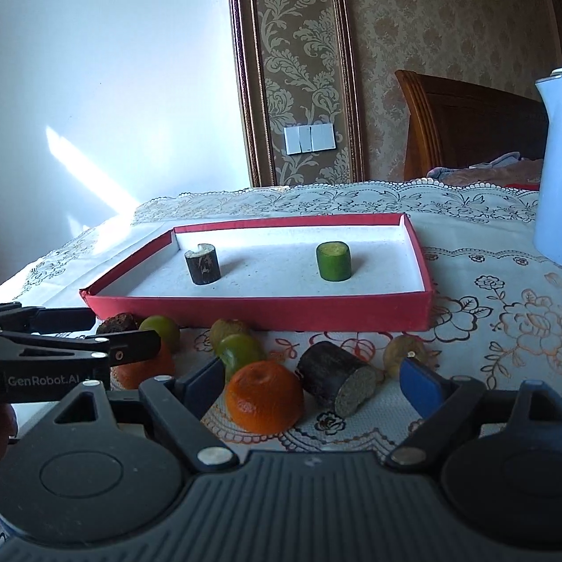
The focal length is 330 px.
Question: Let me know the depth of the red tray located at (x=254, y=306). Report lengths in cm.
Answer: About 23.7 cm

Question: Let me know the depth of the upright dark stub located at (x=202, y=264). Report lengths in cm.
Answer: About 32.8 cm

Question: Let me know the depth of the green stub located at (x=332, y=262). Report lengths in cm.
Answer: About 30.1 cm

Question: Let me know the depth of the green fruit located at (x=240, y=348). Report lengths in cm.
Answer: About 20.0 cm

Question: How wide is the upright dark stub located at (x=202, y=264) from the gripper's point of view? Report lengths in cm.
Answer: About 3.4 cm

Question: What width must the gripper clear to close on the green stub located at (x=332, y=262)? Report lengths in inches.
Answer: About 1.2 in

